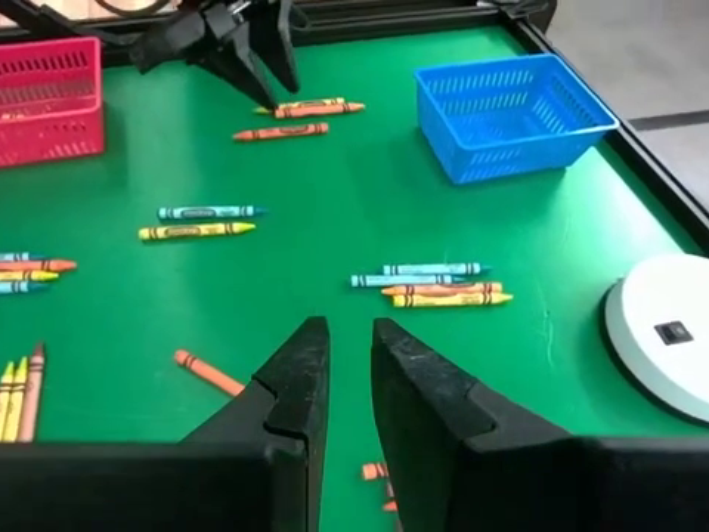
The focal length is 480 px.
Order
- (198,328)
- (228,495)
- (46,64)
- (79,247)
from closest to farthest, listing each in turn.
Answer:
1. (228,495)
2. (198,328)
3. (79,247)
4. (46,64)

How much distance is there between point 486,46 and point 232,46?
36.2 cm

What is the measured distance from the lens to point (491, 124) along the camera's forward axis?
503 millimetres

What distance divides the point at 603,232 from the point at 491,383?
0.613 feet

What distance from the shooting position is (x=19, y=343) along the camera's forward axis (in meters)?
0.313

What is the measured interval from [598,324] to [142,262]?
0.352 meters

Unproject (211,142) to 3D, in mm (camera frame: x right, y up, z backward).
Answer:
(-137, 118, -448)

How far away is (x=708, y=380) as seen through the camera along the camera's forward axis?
1.072ft

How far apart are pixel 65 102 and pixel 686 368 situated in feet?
1.856

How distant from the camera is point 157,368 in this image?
31.7cm

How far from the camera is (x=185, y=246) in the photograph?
0.377 metres

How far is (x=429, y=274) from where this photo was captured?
1.243 ft

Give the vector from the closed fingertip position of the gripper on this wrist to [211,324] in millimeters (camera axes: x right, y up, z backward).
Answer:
(-104, -25, -230)

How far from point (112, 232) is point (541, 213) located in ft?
1.203

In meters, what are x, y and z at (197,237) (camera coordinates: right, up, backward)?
(-0.129, 0.024, -0.383)

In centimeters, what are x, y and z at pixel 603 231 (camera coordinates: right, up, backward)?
(21.4, 3.0, -43.3)

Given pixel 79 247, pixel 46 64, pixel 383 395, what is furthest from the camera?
pixel 46 64

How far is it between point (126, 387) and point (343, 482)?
6.03 inches

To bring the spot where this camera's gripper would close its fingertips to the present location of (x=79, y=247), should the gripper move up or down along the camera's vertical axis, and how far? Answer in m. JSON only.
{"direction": "up", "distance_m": 0.032}

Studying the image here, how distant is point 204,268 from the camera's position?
36.7 cm

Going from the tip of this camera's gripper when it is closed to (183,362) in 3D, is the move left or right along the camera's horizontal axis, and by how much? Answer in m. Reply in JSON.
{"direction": "left", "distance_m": 0.116}

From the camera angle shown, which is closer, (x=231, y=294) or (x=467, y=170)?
(x=231, y=294)

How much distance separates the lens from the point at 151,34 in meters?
0.304

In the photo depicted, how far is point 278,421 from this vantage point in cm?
6.1

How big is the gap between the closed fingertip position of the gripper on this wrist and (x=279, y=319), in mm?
247

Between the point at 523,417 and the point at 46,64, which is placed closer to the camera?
the point at 523,417

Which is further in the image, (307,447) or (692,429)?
(692,429)
